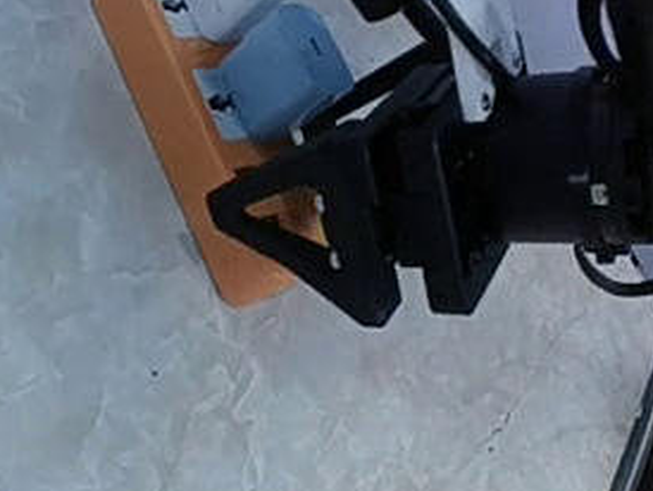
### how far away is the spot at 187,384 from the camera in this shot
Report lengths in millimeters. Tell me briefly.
Along the camera's viewing axis, the spot at 187,384 is 314 millimeters out.

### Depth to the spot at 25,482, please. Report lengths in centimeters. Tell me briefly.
Relative to the camera, the spot at 25,482 sits at a depth of 25.5 centimeters.

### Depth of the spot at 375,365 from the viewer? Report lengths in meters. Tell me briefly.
The spot at 375,365 sits 0.389 meters from the camera.

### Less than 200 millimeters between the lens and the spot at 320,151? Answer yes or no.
No

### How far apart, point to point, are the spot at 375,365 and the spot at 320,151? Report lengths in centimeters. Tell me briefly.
The estimated distance from the spot at 320,151 to the spot at 375,365 is 15.8 centimeters.

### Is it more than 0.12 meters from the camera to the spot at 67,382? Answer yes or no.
Yes

